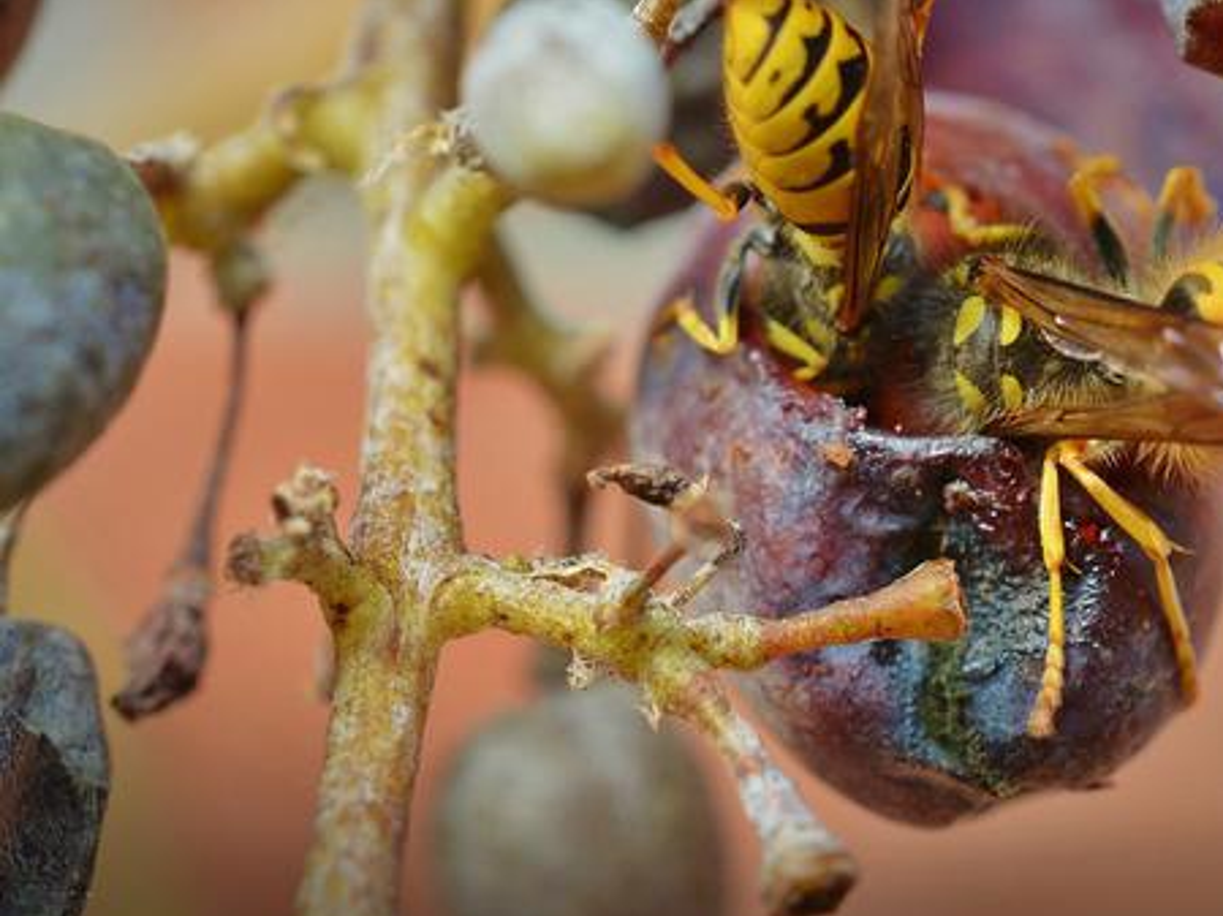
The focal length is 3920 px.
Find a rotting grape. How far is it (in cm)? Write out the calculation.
Pixel: (911, 515)
Edges: (727, 232), (1042, 786)
Size in pixels = sqrt((1042 - 727)^2 + (786 - 232)^2) = 637 px
Physical size ≈ 1.8 cm
Depth = focal length * physical size / size in pixels = 3920 * 1.8 / 637 = 11.1 cm
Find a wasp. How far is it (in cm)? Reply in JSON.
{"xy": [1137, 360], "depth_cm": 10.7}
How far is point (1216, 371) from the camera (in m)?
0.105
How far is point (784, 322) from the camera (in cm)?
11.3
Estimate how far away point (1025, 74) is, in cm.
14.0
